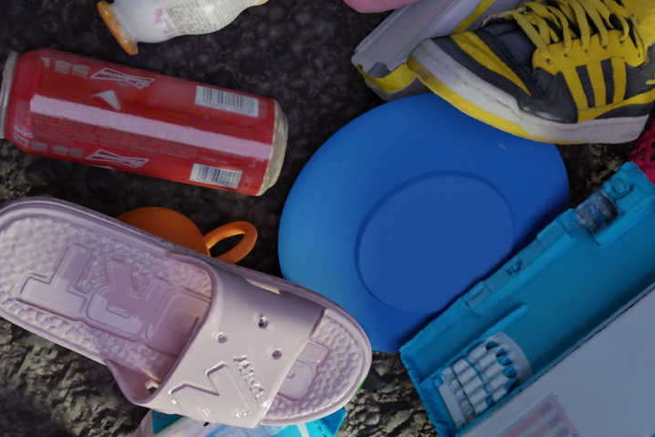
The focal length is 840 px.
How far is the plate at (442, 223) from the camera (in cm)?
61.7
